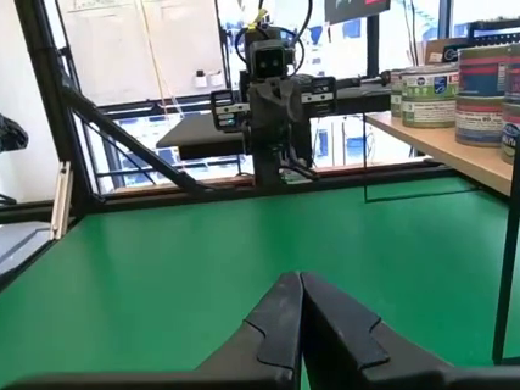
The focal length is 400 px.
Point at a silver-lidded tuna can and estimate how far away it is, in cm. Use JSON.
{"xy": [482, 60], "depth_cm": 34.7}
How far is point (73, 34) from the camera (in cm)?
284.2
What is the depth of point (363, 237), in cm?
54.6
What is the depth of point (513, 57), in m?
0.283
